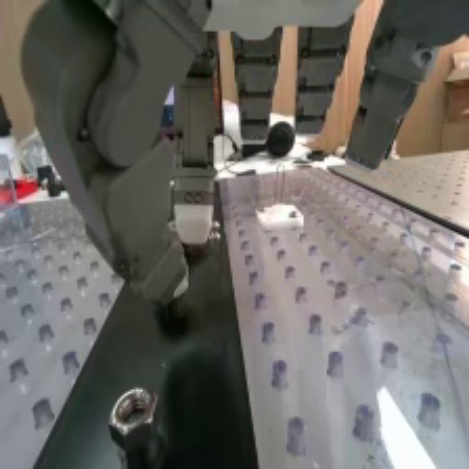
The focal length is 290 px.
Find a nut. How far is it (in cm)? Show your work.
Pixel: (132, 417)
Endpoints: (112, 417), (153, 422)
Size in pixels = sqrt((153 - 112)**2 + (422 - 417)**2) = 41 px
Real size ~ 1.2 cm
Distance from the camera = focal length * real size / size in pixels = 290 * 1.2 / 41 = 8.5 cm
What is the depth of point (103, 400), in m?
0.105
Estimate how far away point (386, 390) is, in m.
0.108
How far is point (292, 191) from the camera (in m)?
0.371
